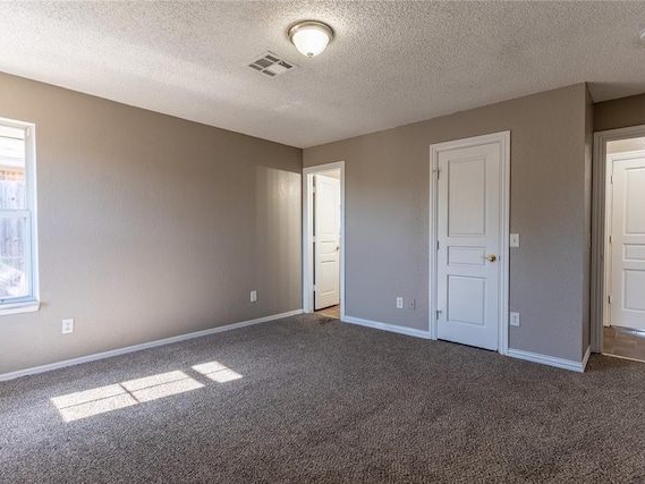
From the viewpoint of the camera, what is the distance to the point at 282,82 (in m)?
2.90

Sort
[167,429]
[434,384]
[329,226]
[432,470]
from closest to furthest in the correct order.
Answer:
1. [432,470]
2. [167,429]
3. [434,384]
4. [329,226]

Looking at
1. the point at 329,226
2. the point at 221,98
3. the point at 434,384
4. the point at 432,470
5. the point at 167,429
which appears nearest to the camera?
the point at 432,470

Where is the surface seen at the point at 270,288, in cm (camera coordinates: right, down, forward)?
(-70, 62, 471)

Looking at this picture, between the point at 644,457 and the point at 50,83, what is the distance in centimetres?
472

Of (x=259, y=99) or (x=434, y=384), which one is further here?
(x=259, y=99)

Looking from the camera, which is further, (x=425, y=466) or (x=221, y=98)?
(x=221, y=98)

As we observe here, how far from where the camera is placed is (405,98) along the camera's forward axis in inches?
129

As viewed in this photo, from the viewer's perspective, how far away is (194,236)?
12.8ft

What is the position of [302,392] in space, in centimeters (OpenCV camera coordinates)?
(-15, 110, 257)

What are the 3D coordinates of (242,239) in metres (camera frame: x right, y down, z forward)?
(-1.00, -0.03, 4.37)

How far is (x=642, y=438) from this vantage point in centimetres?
205

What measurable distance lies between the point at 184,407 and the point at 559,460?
219 centimetres

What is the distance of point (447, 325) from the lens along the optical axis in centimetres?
383

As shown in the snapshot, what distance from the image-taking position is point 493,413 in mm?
2293

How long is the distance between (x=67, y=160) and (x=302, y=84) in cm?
212

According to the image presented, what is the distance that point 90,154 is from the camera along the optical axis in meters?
3.11

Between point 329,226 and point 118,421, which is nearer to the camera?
point 118,421

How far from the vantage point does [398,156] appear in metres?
4.16

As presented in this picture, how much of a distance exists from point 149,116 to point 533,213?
379 cm

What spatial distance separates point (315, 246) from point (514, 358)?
2.83m

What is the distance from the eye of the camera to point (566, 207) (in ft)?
10.1

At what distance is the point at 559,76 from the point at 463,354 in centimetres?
251
